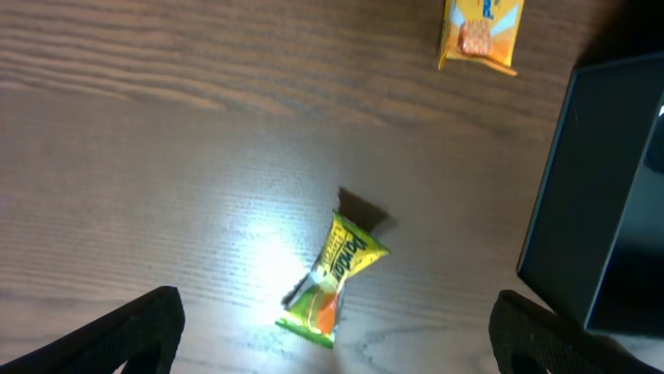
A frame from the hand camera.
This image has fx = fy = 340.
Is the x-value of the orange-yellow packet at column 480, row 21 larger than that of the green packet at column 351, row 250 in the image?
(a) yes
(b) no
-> a
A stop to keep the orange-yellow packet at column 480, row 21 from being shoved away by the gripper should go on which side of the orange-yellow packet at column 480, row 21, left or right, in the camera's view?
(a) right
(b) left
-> a
